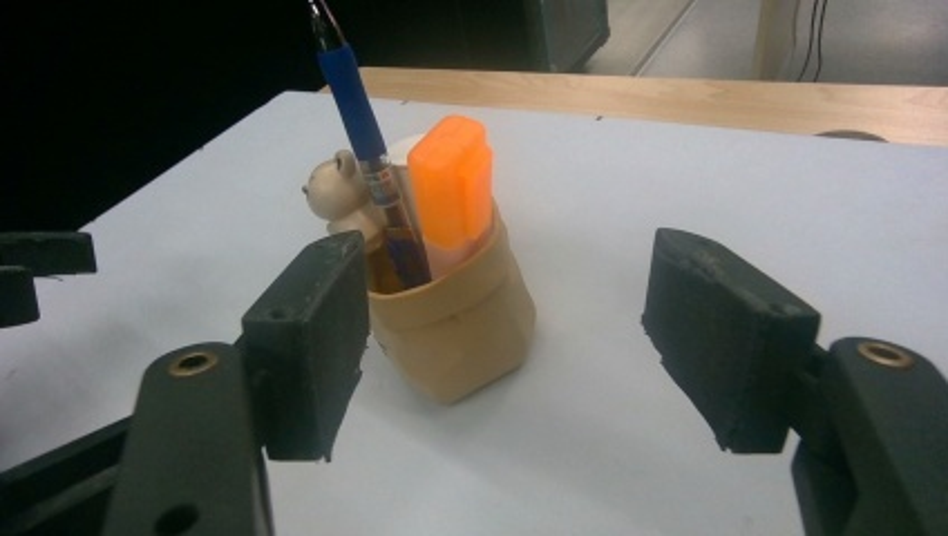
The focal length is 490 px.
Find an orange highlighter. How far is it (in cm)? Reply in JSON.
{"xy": [452, 157], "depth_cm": 14.1}
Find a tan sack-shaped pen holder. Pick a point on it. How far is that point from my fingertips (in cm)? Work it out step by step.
Where the fingertips would meet: at (512, 296), depth ≈ 11.2 cm
Tan sack-shaped pen holder: at (452, 327), depth ≈ 18.1 cm
Ahead = object depth - fingertip depth = 18.1 - 11.2 = 6.9 cm
Right of the fingertips ≈ -1.7 cm
Down from the fingertips ≈ 1.6 cm
Total distance = √(ahead² + right² + down²) = √(6.9² + (-1.7)² + 1.6²) = 7.3 cm
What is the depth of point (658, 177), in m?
0.295
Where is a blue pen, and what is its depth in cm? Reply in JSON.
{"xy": [336, 59], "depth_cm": 15.7}
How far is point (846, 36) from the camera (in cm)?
153.4
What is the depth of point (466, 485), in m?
0.191
